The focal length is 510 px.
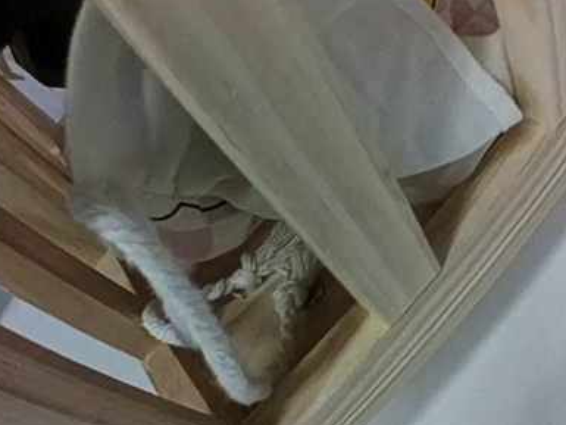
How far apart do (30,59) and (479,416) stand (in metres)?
0.253

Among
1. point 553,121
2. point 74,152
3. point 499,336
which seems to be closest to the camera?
point 74,152

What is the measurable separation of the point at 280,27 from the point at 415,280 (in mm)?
94

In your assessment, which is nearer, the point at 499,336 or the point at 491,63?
the point at 491,63

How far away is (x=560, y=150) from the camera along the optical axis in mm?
176

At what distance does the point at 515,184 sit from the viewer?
164mm

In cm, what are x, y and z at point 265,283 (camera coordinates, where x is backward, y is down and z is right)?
(-20.7, 2.9, -0.7)

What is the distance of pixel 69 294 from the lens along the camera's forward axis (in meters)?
0.163

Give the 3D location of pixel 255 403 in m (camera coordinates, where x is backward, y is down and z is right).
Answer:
(-0.165, 0.065, -0.010)

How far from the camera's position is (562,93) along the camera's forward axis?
0.153m

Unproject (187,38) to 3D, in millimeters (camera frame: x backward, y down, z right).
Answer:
(-78, -28, -16)

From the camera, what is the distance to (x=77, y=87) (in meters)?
0.103

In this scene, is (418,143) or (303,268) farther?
(303,268)

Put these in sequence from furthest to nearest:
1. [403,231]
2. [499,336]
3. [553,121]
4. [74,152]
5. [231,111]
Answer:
[499,336], [553,121], [403,231], [74,152], [231,111]

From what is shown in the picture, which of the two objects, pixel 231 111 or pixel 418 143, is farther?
pixel 418 143

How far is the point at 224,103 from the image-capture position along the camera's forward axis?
0.288 feet

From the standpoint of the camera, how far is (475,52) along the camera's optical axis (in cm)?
14.7

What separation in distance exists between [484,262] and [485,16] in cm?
8.9

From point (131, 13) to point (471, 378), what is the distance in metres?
0.243

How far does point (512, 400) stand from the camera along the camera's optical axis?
0.745 ft

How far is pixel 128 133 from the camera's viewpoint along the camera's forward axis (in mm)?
112

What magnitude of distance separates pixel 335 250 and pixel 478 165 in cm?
7.7
